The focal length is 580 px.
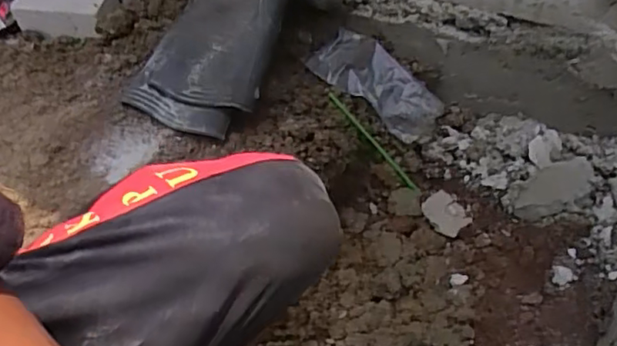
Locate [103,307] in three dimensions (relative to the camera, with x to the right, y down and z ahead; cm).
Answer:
(-14.7, 9.7, 41.9)

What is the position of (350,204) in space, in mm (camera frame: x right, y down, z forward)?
(72, 56, 1013)

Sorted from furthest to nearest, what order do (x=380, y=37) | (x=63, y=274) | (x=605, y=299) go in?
(x=380, y=37), (x=605, y=299), (x=63, y=274)

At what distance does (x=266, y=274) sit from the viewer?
0.44 metres

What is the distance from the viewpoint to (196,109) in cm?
94.4

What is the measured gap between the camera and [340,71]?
1.02 m

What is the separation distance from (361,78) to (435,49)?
13.7cm

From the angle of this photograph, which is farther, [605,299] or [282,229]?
[605,299]

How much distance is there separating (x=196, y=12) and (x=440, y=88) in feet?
1.51

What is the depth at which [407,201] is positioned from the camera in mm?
1018

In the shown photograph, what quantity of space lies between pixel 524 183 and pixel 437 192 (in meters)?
0.15

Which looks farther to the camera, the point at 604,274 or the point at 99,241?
the point at 604,274

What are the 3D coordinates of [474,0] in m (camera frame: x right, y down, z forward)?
(0.272, -0.283, 0.958)

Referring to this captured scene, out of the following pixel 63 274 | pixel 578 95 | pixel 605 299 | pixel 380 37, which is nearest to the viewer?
pixel 63 274

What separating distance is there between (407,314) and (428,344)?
5.7cm

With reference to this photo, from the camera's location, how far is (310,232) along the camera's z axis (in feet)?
1.47

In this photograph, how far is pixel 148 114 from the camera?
973 millimetres

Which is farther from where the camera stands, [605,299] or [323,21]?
[323,21]

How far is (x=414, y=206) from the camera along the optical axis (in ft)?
3.34

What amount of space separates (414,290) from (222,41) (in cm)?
51.0

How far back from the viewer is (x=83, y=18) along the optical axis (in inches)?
45.32

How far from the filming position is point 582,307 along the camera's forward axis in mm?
825

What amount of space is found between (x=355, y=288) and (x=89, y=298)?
0.56 metres
